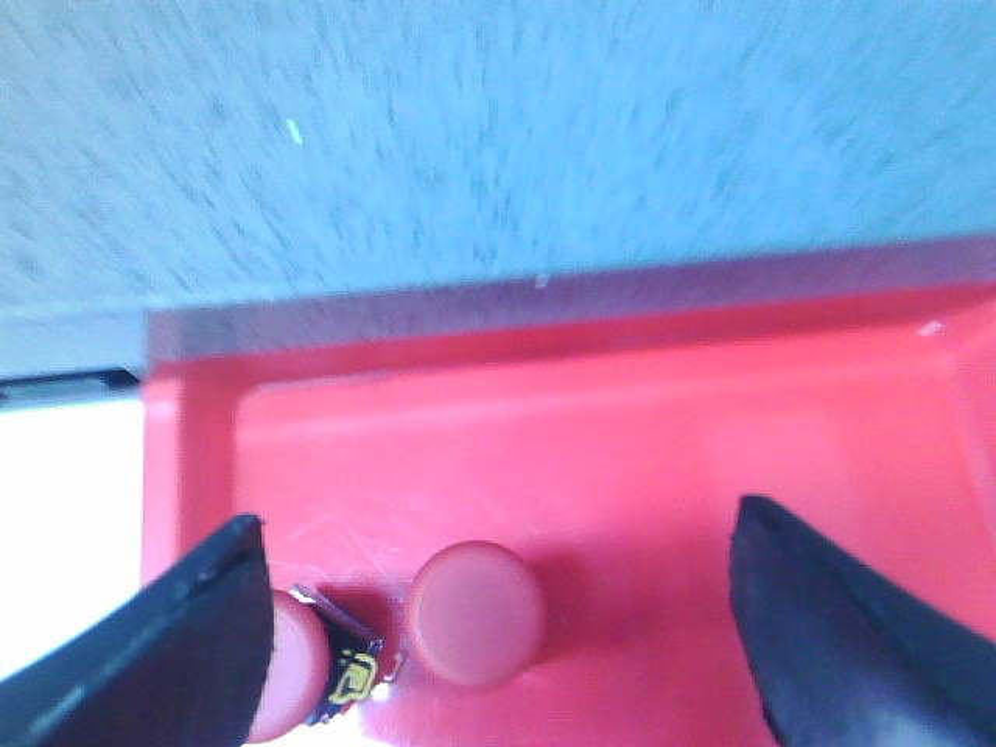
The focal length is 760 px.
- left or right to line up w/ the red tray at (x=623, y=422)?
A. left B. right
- B.
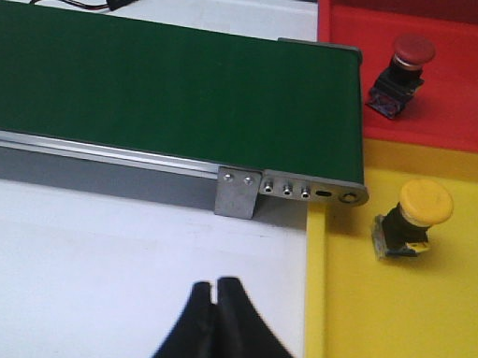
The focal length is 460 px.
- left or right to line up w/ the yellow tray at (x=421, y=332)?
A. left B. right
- B.
